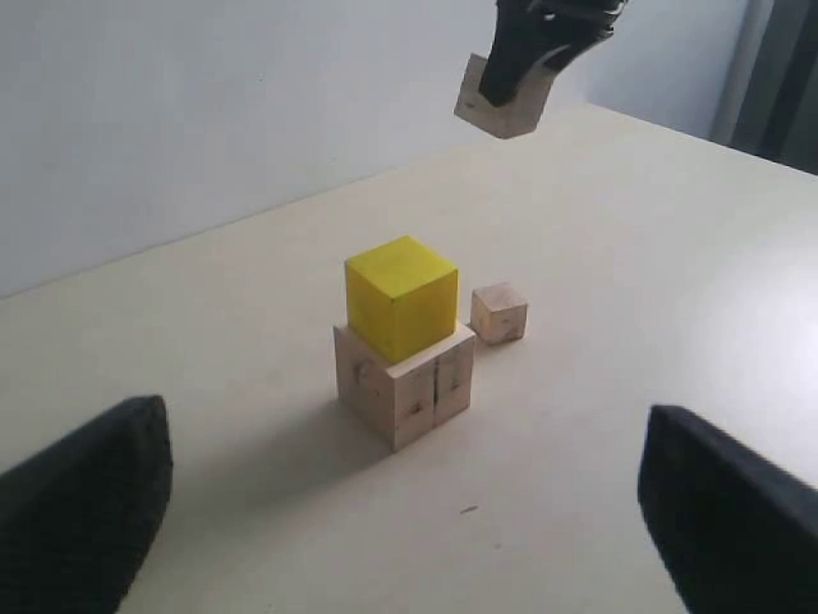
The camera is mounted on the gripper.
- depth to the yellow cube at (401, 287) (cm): 43
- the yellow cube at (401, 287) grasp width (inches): 4
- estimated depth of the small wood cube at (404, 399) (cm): 46
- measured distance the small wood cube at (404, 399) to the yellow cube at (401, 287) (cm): 9
